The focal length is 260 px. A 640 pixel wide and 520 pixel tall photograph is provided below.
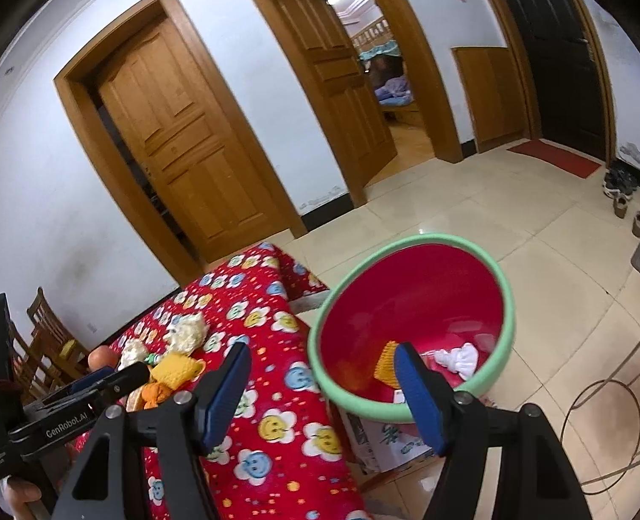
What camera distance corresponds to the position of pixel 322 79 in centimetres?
149.1

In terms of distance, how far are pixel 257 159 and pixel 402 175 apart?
3.560 ft

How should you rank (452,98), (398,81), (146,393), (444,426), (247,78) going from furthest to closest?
(398,81)
(452,98)
(247,78)
(146,393)
(444,426)

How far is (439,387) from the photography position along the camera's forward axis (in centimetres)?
7.5

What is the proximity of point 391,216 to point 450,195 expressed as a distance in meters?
0.39

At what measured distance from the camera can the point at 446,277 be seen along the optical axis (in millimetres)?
341

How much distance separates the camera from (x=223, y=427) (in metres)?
0.07

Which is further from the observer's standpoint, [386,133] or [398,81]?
[398,81]

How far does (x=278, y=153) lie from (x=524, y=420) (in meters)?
1.55

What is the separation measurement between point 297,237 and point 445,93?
1503mm

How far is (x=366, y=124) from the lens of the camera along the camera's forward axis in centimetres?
189.9

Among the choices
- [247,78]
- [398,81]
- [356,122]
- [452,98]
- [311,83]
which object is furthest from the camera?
[398,81]

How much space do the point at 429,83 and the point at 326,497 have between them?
2077mm

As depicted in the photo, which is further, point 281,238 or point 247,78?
point 281,238

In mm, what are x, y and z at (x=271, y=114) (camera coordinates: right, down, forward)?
(-274, -828, 1294)

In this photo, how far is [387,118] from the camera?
135.71 inches

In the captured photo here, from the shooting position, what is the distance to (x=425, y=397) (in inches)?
2.92

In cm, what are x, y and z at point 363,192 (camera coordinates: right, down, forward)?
(29.1, -45.5, 168.9)

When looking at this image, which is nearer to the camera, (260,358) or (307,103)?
(260,358)

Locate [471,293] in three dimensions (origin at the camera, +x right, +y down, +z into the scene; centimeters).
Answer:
(21.0, 4.3, 31.5)

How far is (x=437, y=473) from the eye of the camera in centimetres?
43.7

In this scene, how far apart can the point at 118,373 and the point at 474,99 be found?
227.2 centimetres

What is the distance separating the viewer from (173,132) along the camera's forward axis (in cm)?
141.6
